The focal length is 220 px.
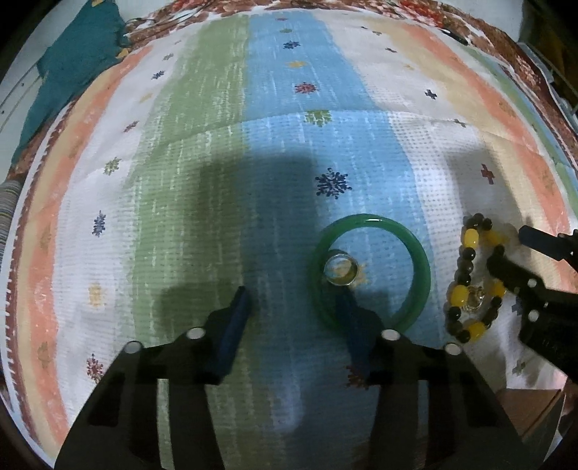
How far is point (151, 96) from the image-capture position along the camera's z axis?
18.4 centimetres

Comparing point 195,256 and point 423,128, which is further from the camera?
point 423,128

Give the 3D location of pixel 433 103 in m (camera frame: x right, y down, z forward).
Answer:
(0.145, -0.139, 0.163)

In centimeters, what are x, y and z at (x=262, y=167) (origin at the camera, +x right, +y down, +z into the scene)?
(-2.0, -4.8, 14.2)

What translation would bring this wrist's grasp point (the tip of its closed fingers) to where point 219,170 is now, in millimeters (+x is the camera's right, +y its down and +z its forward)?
(-51, -82, 12)

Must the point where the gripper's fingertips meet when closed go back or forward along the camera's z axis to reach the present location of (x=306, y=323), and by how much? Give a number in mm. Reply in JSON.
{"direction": "back", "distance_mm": 19}

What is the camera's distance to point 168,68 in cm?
20.5

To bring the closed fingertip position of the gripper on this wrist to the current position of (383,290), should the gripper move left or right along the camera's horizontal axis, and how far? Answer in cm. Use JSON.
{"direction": "right", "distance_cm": 5.1}

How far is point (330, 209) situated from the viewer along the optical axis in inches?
5.19

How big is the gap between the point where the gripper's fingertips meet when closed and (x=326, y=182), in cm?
7.4

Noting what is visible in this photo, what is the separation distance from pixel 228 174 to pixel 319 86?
0.403ft

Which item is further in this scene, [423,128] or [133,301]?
[423,128]

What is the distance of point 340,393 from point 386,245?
90mm

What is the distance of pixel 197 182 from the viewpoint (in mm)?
140

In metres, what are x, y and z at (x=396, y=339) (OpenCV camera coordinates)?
(0.039, 0.038, 0.072)

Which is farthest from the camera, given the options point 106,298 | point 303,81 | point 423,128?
point 303,81

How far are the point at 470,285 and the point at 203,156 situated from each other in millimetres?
210

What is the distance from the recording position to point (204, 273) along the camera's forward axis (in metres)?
0.120

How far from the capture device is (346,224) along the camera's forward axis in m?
0.128

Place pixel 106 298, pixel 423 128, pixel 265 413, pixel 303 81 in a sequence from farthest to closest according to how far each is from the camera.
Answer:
pixel 303 81
pixel 423 128
pixel 106 298
pixel 265 413

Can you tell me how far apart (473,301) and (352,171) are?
122 mm

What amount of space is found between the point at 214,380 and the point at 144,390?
26 mm

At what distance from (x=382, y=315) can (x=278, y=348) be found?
0.060m

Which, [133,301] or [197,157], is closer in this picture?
[133,301]

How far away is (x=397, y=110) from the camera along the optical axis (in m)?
0.158

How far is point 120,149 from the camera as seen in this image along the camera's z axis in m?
0.156

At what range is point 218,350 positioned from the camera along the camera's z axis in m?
0.070
